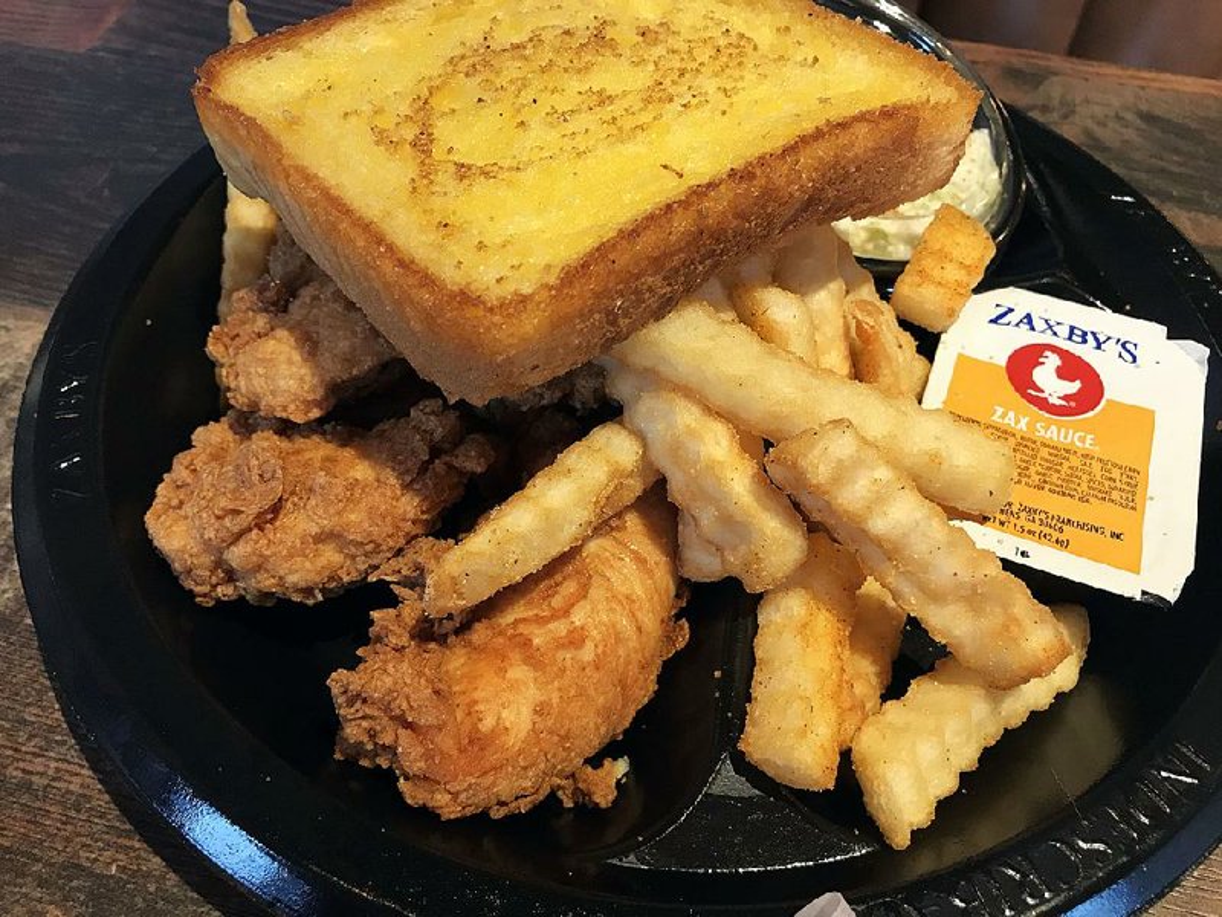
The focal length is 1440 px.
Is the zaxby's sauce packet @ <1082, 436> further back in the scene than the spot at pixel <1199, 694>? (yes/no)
yes

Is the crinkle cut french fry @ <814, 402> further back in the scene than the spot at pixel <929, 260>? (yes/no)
no

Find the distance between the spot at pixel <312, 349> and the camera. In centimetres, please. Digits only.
28.4

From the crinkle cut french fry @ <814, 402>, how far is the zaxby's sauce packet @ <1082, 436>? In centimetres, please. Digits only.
9.3

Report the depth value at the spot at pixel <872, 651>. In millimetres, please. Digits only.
274

